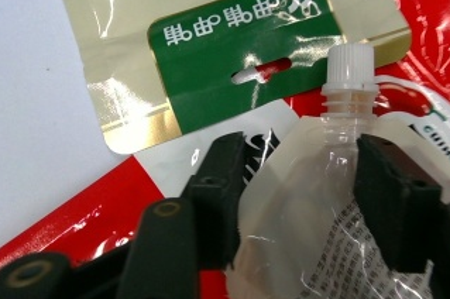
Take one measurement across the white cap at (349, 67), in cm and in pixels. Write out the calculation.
Real size ≈ 1.4 cm
Edges: (328, 69), (373, 66)
Size in the image = sqrt((373 - 328)^2 + (69 - 66)^2) = 45 px
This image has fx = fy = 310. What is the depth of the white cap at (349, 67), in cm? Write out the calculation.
Distance = focal length * real size / size in the image = 310 * 1.4 / 45 = 9.6 cm
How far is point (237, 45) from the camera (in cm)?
12.0
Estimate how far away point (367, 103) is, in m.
0.098
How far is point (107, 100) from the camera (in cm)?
11.7
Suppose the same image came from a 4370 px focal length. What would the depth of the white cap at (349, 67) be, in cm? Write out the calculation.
Distance = focal length * real size / size in the image = 4370 * 1.4 / 45 = 136.0 cm
